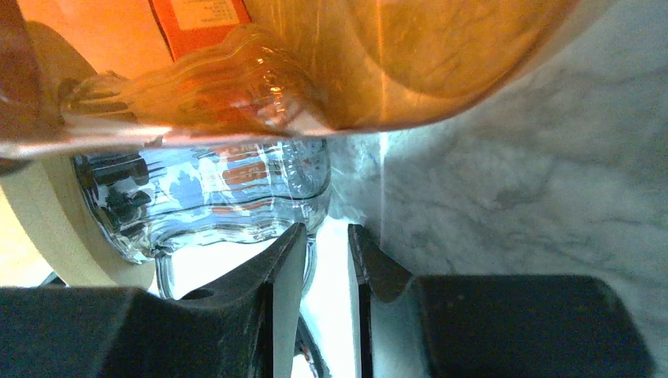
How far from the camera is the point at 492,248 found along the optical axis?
7.4 centimetres

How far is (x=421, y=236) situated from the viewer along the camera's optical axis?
103mm

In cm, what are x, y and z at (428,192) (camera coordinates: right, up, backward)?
(2.3, -0.1, -9.1)

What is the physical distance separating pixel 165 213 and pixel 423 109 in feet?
0.39

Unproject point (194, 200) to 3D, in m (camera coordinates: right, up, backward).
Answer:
(-0.063, -0.006, -0.147)

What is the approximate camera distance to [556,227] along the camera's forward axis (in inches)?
2.26

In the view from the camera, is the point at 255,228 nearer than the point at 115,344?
No

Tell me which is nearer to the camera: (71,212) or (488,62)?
(488,62)

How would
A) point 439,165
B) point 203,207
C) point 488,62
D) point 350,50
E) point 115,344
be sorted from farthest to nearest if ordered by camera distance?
point 203,207 > point 350,50 > point 439,165 > point 488,62 > point 115,344

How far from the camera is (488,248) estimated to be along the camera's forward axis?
75 mm

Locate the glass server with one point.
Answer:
(213, 198)

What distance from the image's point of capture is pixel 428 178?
0.09 meters

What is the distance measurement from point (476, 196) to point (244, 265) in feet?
0.21

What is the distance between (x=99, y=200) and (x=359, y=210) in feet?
0.34

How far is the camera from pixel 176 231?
151mm

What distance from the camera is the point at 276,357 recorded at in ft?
0.28

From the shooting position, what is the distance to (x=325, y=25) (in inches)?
4.60

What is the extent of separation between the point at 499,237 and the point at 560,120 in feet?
0.09
